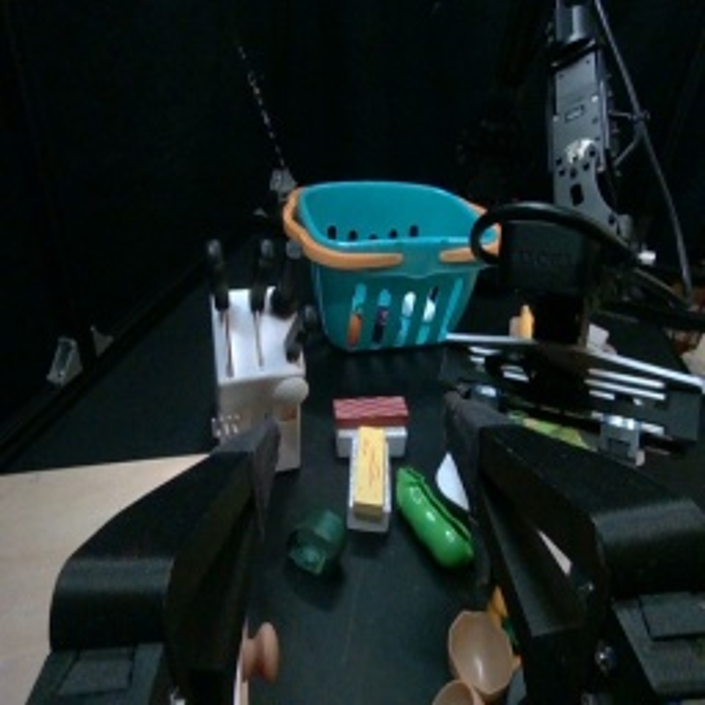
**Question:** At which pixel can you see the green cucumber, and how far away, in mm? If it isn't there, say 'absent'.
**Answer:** (433, 519), 342 millimeters

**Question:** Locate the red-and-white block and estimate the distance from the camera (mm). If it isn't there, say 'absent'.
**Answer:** (370, 414), 409 millimeters

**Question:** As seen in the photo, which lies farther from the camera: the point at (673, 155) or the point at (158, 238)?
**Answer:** the point at (673, 155)

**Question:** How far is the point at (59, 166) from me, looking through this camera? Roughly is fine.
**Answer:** 416 millimeters

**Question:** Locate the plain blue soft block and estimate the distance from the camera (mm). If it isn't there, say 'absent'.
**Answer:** absent

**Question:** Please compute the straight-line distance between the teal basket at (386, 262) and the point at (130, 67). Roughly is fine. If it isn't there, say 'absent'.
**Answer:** 339 millimeters

